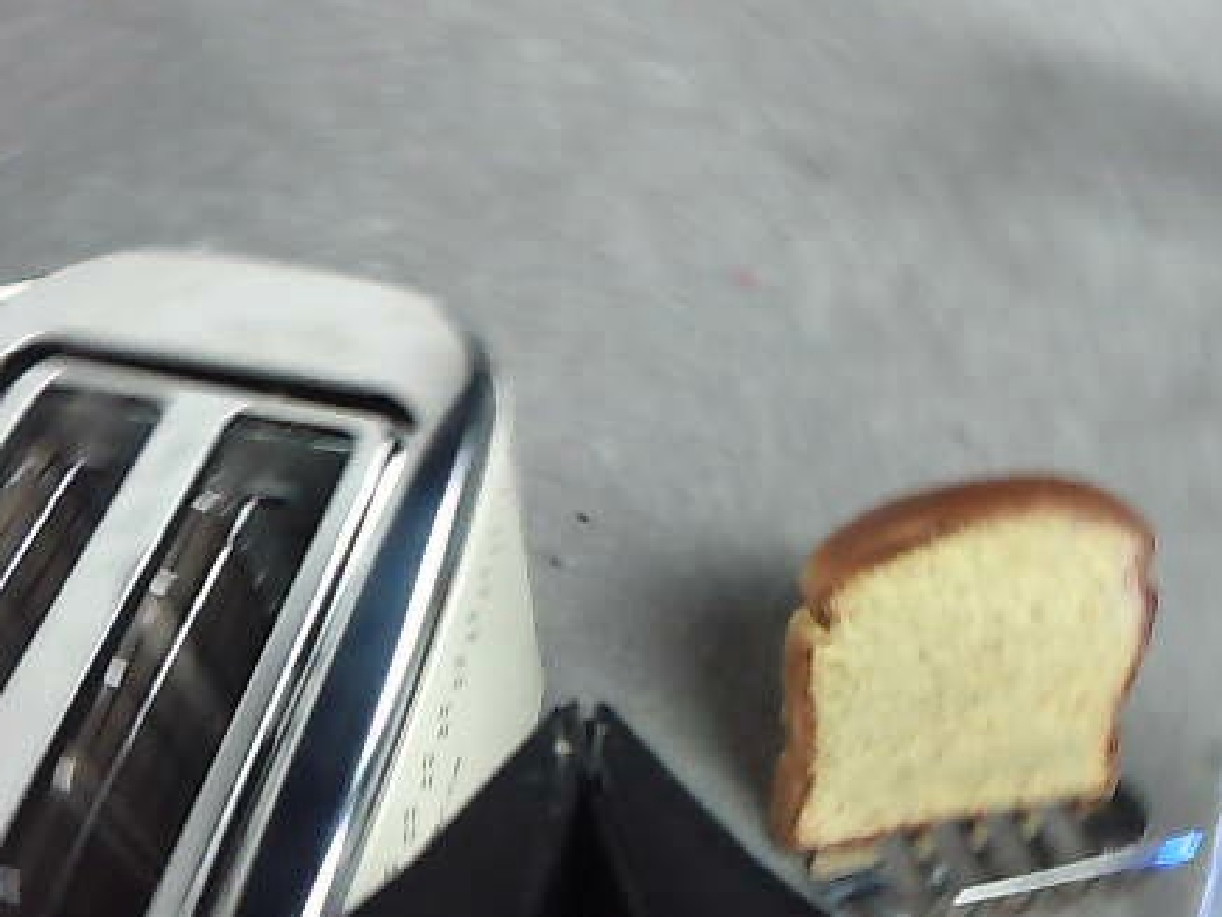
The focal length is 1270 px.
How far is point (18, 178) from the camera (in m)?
0.68
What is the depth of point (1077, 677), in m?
0.40
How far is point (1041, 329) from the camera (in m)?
0.58
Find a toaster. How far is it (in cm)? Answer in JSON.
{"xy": [147, 654], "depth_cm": 30.8}
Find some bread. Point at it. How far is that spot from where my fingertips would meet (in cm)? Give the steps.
Where the fingertips would meet: at (592, 795), depth ≈ 12.3 cm
Bread: at (968, 629), depth ≈ 38.0 cm
Forward = object depth - fingertip depth = 38.0 - 12.3 = 25.7 cm
Right of the fingertips ≈ 11.4 cm
Down from the fingertips ≈ 1.2 cm
Total distance = √(forward² + right² + down²) = √(25.7² + 11.4² + 1.2²) = 28.1 cm
